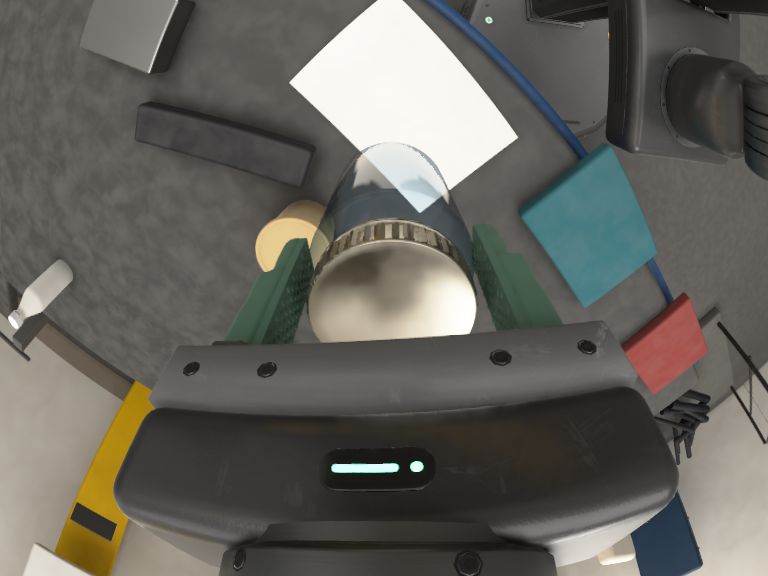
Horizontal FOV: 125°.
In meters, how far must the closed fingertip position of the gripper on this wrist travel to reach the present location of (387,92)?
0.334

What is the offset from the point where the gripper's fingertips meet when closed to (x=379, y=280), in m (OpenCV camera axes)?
(-0.005, 0.016, -0.041)

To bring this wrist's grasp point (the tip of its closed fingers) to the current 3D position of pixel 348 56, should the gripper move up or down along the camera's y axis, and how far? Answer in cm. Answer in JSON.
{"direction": "up", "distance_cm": 27.2}

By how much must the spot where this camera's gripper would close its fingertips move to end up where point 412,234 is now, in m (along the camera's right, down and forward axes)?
(0.006, 0.000, -0.046)

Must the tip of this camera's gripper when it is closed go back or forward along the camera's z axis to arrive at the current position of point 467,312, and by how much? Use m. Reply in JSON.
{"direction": "back", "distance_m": 0.034}

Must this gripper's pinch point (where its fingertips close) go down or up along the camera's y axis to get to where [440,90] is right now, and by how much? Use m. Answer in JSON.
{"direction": "up", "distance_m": 0.235}

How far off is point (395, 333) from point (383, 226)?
4.2 centimetres

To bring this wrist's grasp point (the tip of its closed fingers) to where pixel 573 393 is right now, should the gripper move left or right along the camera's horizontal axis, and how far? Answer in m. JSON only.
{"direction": "right", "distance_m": 0.035}

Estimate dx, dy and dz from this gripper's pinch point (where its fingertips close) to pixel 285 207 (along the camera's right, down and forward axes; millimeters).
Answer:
(-149, -101, 339)

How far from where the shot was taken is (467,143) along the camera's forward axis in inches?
17.33

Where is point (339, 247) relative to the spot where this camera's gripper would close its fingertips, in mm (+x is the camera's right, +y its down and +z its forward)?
(-18, 4, -44)

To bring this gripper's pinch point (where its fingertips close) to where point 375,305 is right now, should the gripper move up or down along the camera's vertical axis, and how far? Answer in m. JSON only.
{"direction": "down", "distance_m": 0.024}

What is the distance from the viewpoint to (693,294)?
1520mm

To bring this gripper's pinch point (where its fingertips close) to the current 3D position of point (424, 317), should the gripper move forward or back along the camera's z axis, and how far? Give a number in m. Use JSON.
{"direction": "back", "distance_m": 0.032}

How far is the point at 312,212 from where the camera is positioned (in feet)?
1.503

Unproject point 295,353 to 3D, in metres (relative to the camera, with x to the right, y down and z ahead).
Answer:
(-0.020, 0.015, 0.077)

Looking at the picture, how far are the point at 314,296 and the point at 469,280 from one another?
0.056 m

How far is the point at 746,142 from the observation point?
0.799 feet

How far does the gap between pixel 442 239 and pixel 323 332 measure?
0.058m

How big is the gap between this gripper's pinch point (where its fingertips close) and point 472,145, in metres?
0.349
